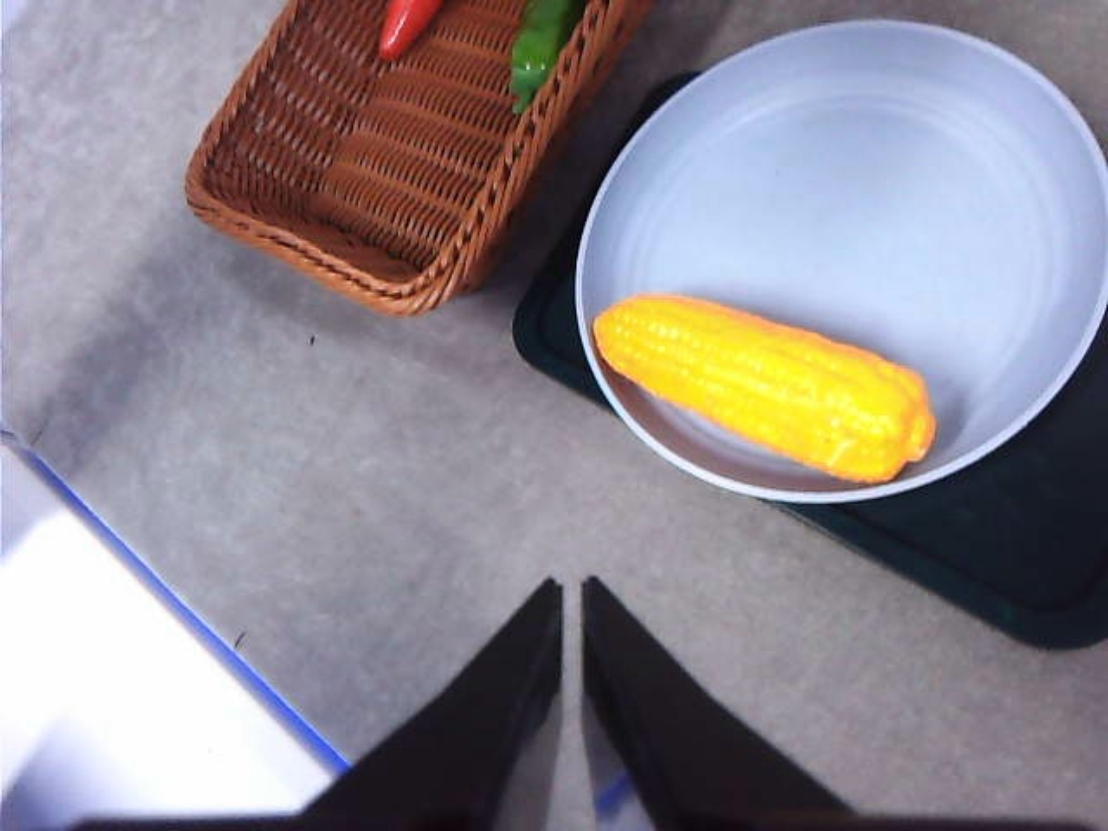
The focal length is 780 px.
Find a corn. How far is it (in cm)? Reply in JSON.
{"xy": [764, 385], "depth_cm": 27.9}
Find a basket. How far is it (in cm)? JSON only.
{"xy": [373, 165], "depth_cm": 43.6}
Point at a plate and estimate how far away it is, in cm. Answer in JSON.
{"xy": [970, 156], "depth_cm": 31.2}
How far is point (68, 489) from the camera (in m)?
0.471
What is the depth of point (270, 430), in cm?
42.3
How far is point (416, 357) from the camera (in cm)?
40.1
